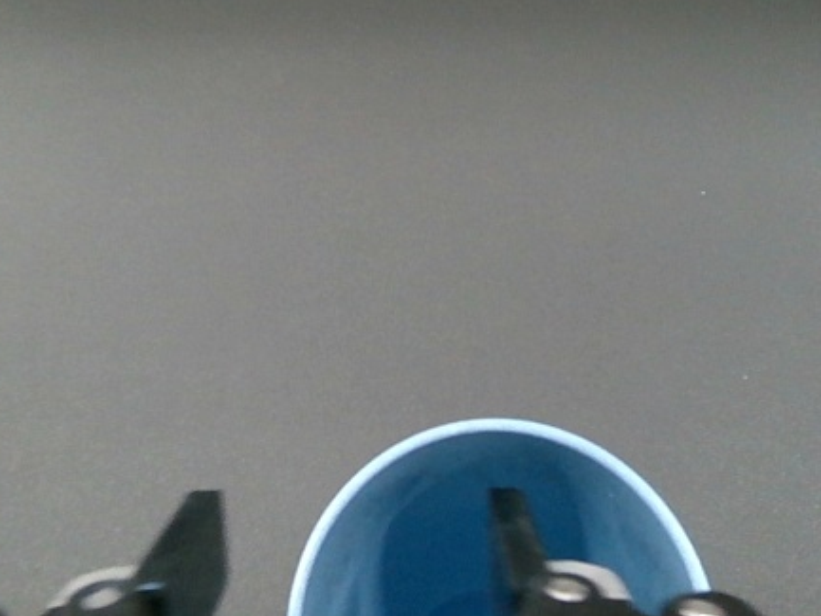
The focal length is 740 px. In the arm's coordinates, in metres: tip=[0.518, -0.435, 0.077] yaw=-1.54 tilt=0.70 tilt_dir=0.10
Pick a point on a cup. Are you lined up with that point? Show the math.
Cup: at (389, 611)
Spot straight below the gripper: (356, 556)
Offset right in the picture ≈ 0.003 m
Offset up in the picture ≈ 0.000 m
Picture right, in the arm's axes = (cos(yaw), sin(yaw)) = (cos(-1.54), sin(-1.54)) = (0.031, -1.000)
Picture up, in the arm's axes = (-sin(yaw), cos(yaw)) = (1.000, 0.031)
Move = offset right × picture right + offset up × picture up = 0.003 × (0.031, -1.000) + 0.000 × (1.000, 0.031) = (0.000, -0.003) m
Target = tip + move = (0.518, -0.435) + (0.000, -0.003) = (0.518, -0.438) m
Distance to move = √(0.000² + (-0.003)²) = 0.003 m
Lined up (within 0.02 m)? 0.003 < 0.02, so yes
